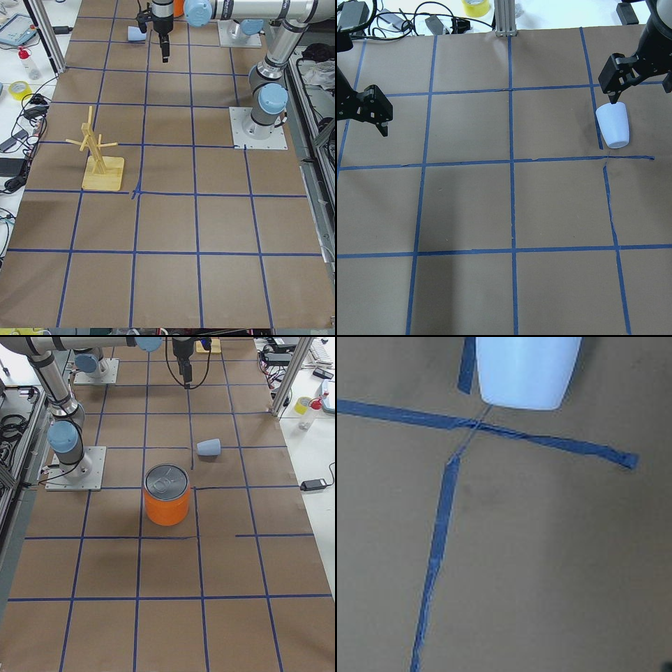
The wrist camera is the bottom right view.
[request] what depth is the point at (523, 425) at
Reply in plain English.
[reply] Approximately 492 mm.
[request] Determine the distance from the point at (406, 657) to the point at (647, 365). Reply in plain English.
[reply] Roughly 279 mm in a straight line.
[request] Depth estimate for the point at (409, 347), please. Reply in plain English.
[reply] 470 mm.
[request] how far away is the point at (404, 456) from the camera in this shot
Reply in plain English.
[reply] That's 480 mm.
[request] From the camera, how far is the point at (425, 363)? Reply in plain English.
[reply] 473 mm.
